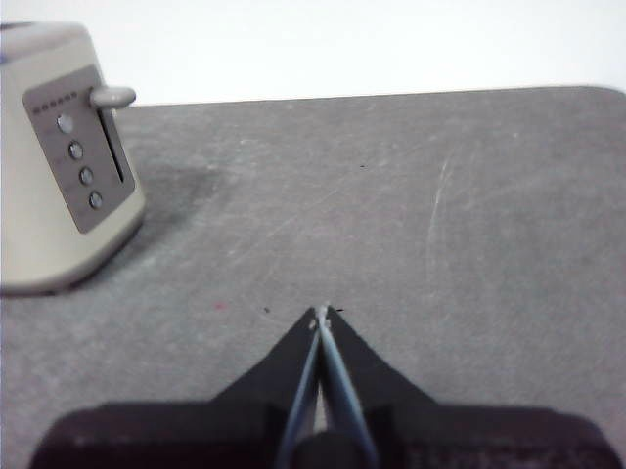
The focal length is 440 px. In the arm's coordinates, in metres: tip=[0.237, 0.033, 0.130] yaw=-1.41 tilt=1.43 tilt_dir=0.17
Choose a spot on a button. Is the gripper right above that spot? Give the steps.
Button: at (75, 150)
Spot straight below the gripper: below the image
Offset right in the image ≈ -0.183 m
Offset up in the image ≈ 0.223 m
Image right, in the arm's axes = (cos(yaw), sin(yaw)) = (cos(-1.41), sin(-1.41)) = (0.160, -0.987)
Image up, in the arm's axes = (-sin(yaw), cos(yaw)) = (0.987, 0.160)
Move = offset right · image right + offset up · image up = -0.183 · (0.160, -0.987) + 0.223 · (0.987, 0.160) = (0.191, 0.216) m
Goal = tip + move = (0.237, 0.033) + (0.191, 0.216) = (0.428, 0.249) m
Distance to move = √(0.191² + 0.216²) = 0.288 m
Lined up (within 0.02 m)? 0.288 ≥ 0.02, so no
